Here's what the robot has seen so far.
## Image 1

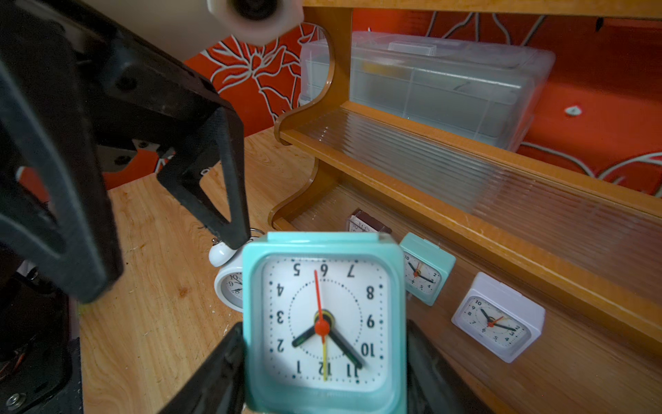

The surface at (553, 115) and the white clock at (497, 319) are 15.9 in apart.
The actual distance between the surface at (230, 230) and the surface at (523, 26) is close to 22.7 in.
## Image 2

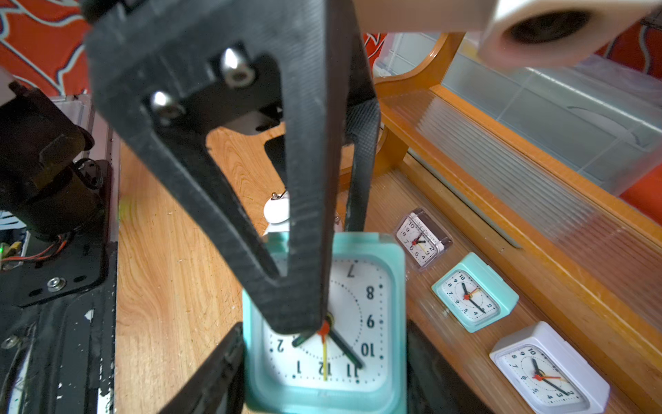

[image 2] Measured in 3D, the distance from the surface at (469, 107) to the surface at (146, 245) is 17.9 in.
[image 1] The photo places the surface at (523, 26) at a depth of 16.0 in.
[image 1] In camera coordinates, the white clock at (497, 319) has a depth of 9.1 in.
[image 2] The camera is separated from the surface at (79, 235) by 11.1 in.
